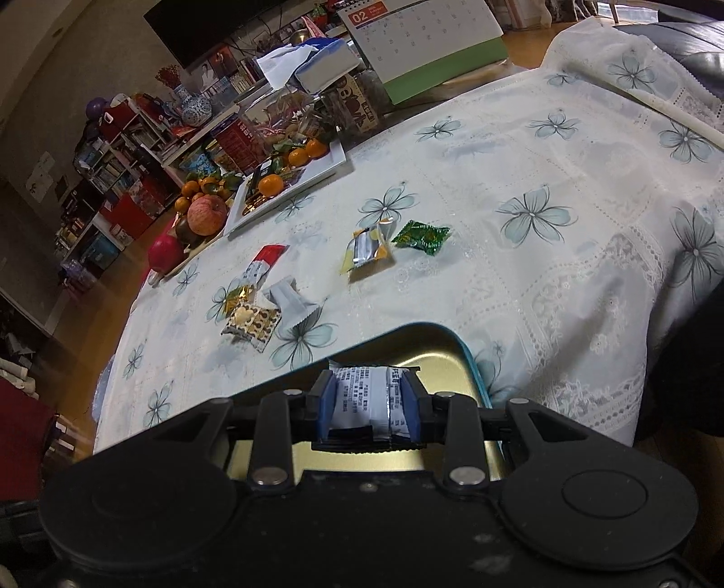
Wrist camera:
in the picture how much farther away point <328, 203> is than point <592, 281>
Around 25.8 cm.
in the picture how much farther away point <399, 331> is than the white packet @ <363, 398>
Around 11.4 cm.
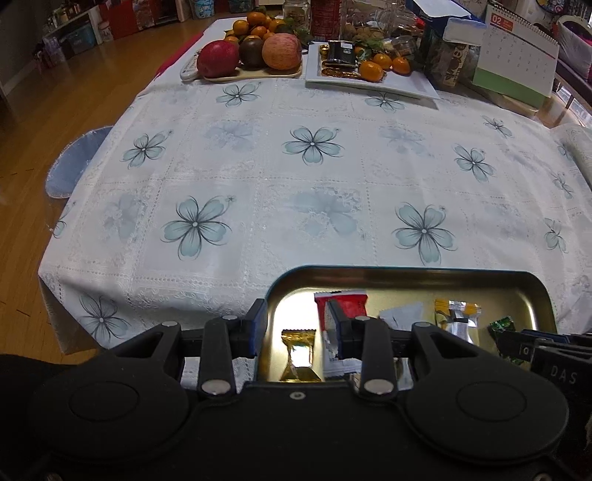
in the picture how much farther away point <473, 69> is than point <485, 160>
Around 6.0 cm.
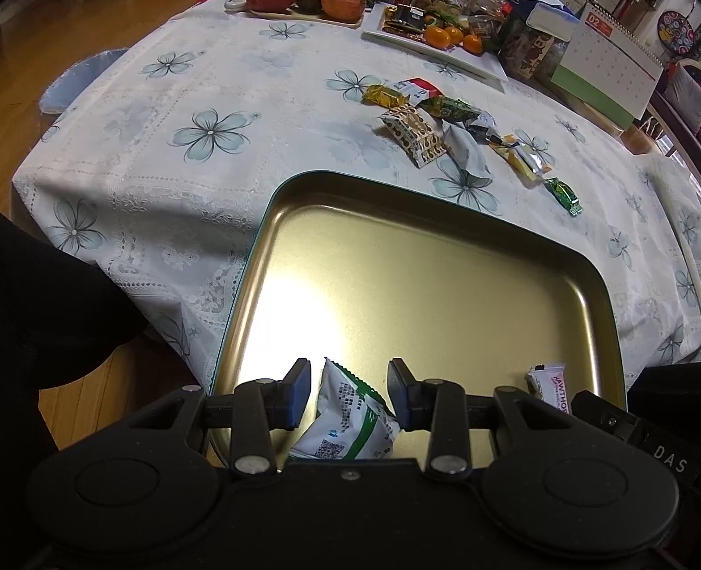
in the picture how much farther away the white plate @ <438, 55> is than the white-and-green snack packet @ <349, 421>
Around 26.9 cm.
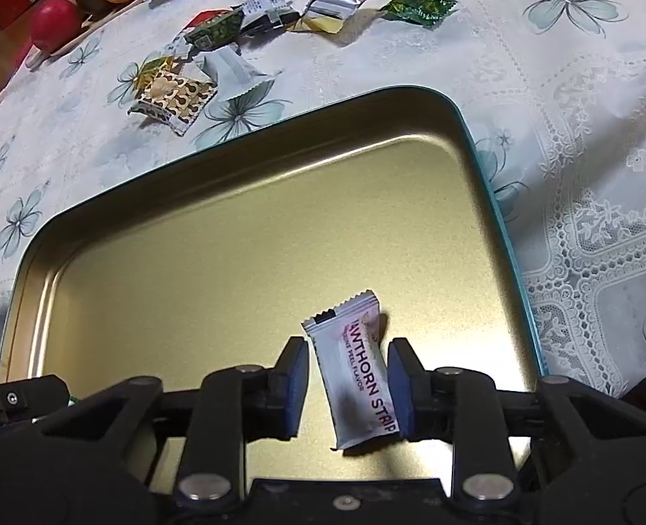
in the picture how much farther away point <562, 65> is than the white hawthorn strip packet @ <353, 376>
Around 5.0 cm.
